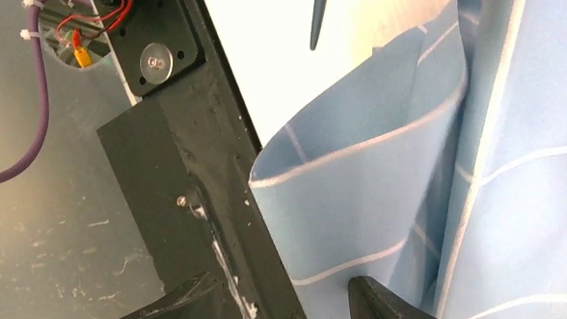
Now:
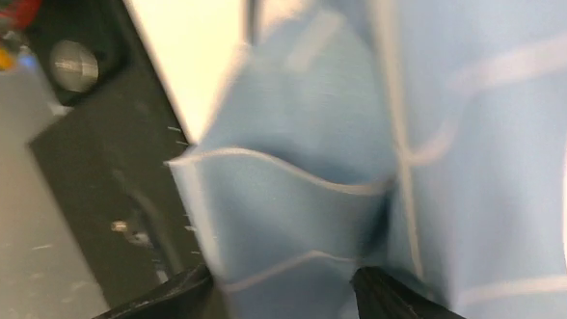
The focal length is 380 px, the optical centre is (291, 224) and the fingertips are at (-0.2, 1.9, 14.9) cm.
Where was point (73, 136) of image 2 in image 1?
[144, 123]
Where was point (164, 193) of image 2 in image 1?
[226, 172]
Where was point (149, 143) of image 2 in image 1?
[217, 129]
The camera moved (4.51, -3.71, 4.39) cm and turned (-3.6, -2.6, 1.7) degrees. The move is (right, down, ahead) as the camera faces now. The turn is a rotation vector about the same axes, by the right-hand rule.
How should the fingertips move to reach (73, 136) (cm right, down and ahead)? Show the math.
Match in image 1: (144, 123)
Lens distortion: small
Without the rotation = (144, 123) rotated by (3.6, 2.6, -1.7) degrees = (158, 103)
Parallax in x = 158 − 73 = 85 px
Pixels from centre = 158 − 291 = -133 px
Depth = (focal length × move right − pixels from centre × move ahead) ÷ parallax = (380 × 4.51 − (-133) × 4.39) ÷ 85 = (1713.8 − (-583.87)) ÷ 85 = 2297.67 ÷ 85 = 27.0 cm
Right of the camera ≈ -15.7 cm
Down from the camera ≈ -6.3 cm
Offset = (right, down, depth) − fingertips = (-15.7, -6.3, 27.0) − (-0.2, 1.9, 14.9) = (-15.5, -8.2, 12.1) cm
Between the fingers? no
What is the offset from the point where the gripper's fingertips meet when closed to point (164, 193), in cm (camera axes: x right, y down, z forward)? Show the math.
Match in image 1: (226, 172)
Lens distortion: small
Without the rotation = (226, 172) rotated by (3.6, 2.6, -1.7) degrees = (241, 150)
Parallax in x = 241 − 164 = 77 px
Pixels from centre = 241 − 291 = -50 px
Depth = (focal length × move right − pixels from centre × move ahead) ÷ parallax = (380 × 4.51 − (-50) × 4.39) ÷ 77 = (1713.8 − (-219.5)) ÷ 77 = 1933.3 ÷ 77 = 25.1 cm
Right of the camera = (x − centre x) × depth ÷ focal length = (164 − 291) × 25.1 ÷ 380 = -8.4 cm
Down from the camera = (y − centre y) × depth ÷ focal length = (193 − 224) × 25.1 ÷ 380 = -2.0 cm
Offset = (right, down, depth) − fingertips = (-8.4, -2.0, 25.1) − (-0.2, 1.9, 14.9) = (-8.2, -3.9, 10.2) cm
Between the fingers? no
